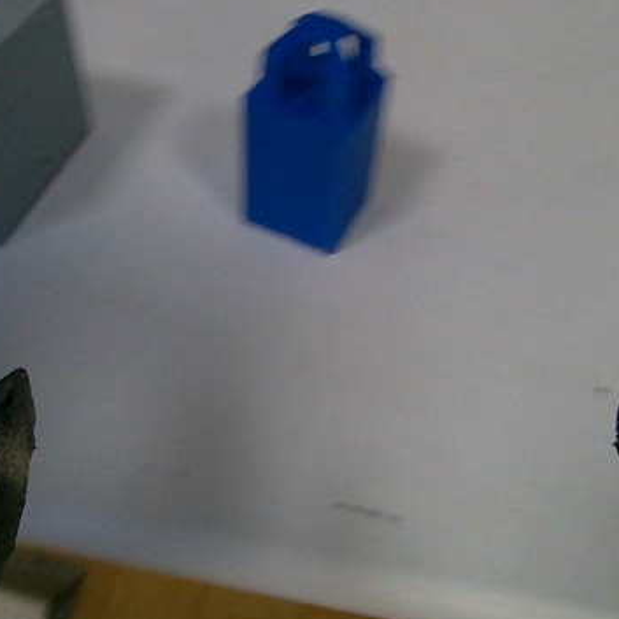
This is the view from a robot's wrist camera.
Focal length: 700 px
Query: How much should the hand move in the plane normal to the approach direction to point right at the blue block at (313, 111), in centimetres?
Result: Right by 1.3 centimetres, down by 2.3 centimetres.
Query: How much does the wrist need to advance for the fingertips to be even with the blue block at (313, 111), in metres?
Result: 0.175 metres.
